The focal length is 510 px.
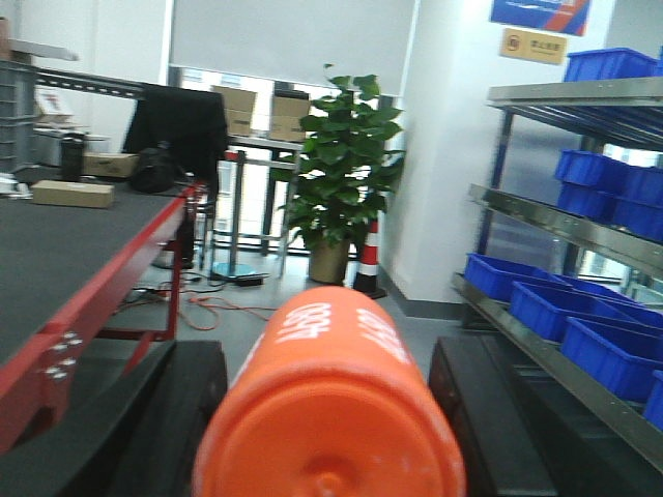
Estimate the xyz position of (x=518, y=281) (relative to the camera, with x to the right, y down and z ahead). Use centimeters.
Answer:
(124.0, 34.6, 320.3)

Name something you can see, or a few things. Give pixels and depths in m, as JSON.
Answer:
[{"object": "orange cylinder", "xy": [332, 404], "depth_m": 0.085}]

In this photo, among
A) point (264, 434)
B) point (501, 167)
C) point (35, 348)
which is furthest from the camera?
point (501, 167)

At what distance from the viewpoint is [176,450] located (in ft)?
0.273

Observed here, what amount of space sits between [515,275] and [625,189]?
2.812ft

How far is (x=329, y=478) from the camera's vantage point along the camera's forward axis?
8.4 cm

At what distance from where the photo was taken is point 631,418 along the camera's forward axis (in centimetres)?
191.1

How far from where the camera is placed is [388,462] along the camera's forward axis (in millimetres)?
84

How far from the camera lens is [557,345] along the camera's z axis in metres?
2.544

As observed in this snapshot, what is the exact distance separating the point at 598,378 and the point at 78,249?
2080 millimetres

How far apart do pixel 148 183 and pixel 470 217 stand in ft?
8.452

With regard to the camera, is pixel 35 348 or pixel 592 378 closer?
pixel 35 348

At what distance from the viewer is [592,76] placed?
276.5 centimetres

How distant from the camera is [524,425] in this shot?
87 mm

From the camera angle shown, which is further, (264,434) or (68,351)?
(68,351)

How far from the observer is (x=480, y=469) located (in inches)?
3.09

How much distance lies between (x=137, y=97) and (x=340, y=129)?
1.602 meters

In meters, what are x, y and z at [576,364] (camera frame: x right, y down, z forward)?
(1.158, 0.629, 2.323)
